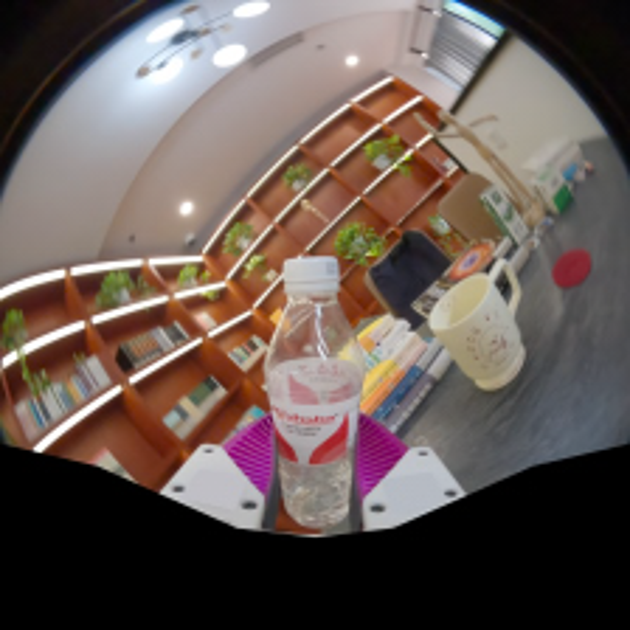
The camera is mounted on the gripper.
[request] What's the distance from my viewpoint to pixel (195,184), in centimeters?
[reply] 177.0 centimeters
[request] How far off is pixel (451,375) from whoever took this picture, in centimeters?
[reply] 31.5 centimeters
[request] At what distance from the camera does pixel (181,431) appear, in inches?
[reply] 46.0 inches
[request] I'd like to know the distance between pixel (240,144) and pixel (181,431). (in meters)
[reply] 2.294 meters
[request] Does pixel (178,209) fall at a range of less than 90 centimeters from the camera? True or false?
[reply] false
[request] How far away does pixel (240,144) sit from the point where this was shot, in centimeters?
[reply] 174.4 centimeters
